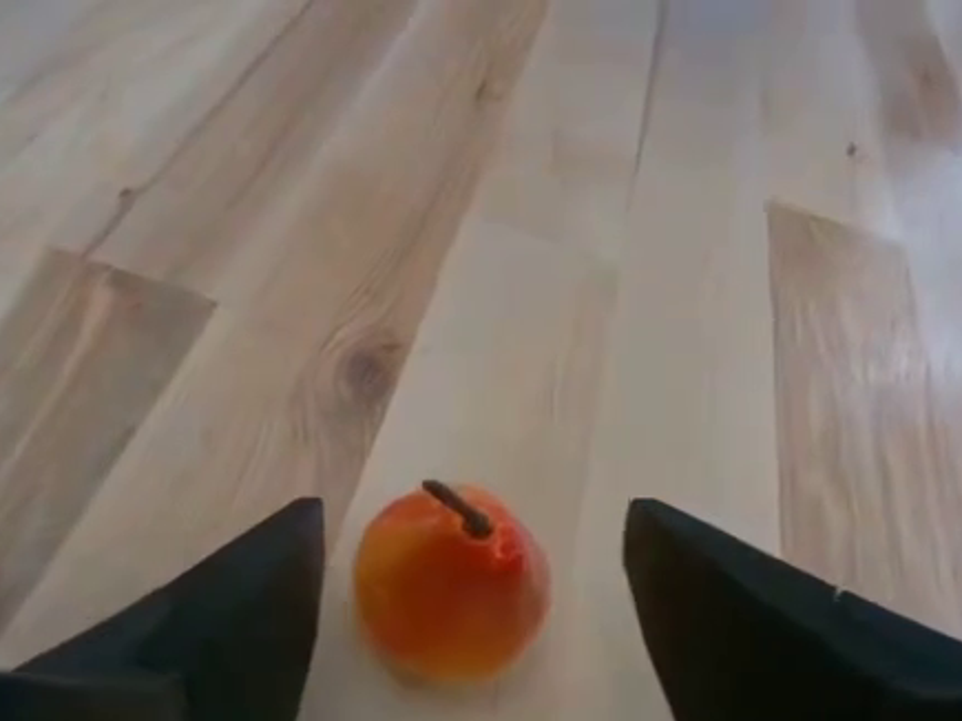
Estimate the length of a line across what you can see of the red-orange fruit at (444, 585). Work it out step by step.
Actual span ≈ 3.2 cm
Edges: (382, 512), (510, 661)
Apparent span = √((510 - 382)² + (661 - 512)²) = 196 px
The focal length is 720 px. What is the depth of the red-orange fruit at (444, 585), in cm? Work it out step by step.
Depth = focal length · actual span / apparent span = 720 · 3.2 / 196 = 11.8 cm
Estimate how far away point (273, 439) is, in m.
0.148
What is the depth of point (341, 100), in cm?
22.4
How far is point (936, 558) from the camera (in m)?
0.163
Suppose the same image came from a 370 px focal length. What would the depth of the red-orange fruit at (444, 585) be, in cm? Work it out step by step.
Depth = focal length · actual span / apparent span = 370 · 3.2 / 196 = 6.0 cm
